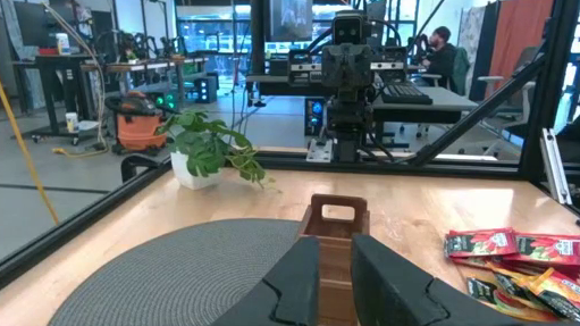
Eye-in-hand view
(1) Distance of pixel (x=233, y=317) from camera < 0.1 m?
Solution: Yes
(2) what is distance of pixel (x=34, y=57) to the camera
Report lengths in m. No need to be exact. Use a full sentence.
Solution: The camera sees pixel (x=34, y=57) at a depth of 3.72 m.
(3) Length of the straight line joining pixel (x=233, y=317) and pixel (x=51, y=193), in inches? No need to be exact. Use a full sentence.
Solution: The Euclidean distance from pixel (x=233, y=317) to pixel (x=51, y=193) measures 121 in.
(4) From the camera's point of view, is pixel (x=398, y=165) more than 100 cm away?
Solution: No
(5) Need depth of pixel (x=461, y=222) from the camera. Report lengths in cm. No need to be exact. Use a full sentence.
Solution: Looking through the camera, pixel (x=461, y=222) is about 53 cm away.
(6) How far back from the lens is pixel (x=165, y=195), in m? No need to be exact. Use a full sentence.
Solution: Looking through the camera, pixel (x=165, y=195) is about 0.62 m away.
